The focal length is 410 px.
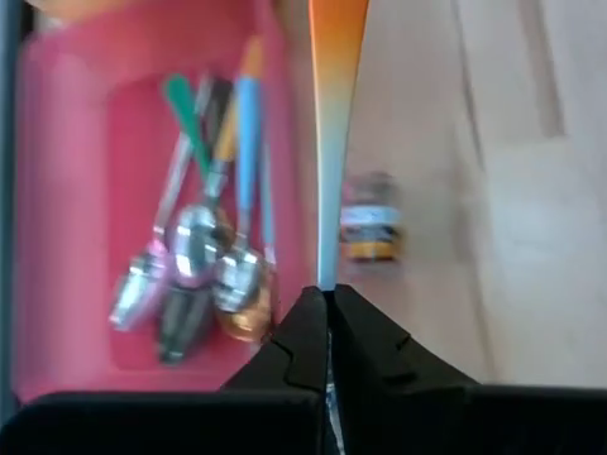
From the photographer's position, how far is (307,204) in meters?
0.27

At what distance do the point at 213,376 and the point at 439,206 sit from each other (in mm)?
185

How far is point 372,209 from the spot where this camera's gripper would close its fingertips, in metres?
0.12

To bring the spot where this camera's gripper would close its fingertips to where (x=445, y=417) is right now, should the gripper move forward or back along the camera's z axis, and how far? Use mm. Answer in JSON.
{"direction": "back", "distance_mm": 69}

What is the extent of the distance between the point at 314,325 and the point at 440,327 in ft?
0.59

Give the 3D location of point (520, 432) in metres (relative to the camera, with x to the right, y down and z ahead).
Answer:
(0.019, 0.018, 0.036)

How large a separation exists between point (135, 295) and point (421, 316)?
188 mm

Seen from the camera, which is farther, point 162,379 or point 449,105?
point 162,379

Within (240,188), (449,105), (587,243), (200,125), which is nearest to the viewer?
(587,243)

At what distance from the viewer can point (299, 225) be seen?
269mm

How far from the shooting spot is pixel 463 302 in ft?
0.78

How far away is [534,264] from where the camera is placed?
0.748 feet

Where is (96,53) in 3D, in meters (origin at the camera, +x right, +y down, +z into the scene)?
(-0.154, -0.130, 0.297)

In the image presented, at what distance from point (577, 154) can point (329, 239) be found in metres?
0.19

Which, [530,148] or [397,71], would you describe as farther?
[397,71]

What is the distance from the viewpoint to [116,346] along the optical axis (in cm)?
30.5

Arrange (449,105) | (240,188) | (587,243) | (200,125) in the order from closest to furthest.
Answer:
(587,243), (449,105), (240,188), (200,125)

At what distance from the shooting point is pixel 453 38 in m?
0.26

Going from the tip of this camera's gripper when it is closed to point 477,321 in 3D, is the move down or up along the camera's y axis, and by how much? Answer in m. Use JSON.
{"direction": "down", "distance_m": 0.033}

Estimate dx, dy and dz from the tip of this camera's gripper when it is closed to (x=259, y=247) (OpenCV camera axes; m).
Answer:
(-0.035, -0.007, 0.165)

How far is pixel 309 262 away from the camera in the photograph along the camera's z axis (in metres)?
0.26

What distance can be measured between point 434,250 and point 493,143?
7.1 cm

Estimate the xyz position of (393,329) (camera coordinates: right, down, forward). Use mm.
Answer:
(17, 20, 79)

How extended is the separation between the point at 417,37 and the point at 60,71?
10.27 inches

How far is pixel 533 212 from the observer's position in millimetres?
231

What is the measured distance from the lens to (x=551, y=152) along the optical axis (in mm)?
232
